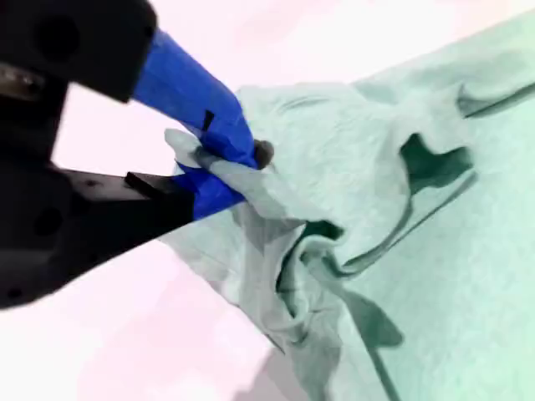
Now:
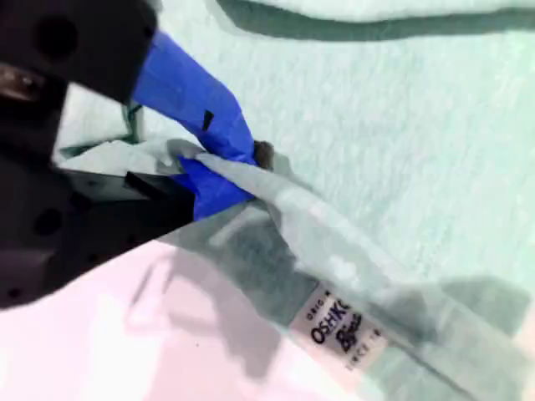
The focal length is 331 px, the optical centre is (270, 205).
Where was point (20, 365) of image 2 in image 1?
out of view
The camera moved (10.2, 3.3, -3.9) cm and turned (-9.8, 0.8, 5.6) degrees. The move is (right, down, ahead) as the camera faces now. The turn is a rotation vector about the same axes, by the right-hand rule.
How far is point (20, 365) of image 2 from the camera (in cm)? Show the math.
In image 1: out of view, so can't triangulate
Estimated depth ≈ 23.2 cm
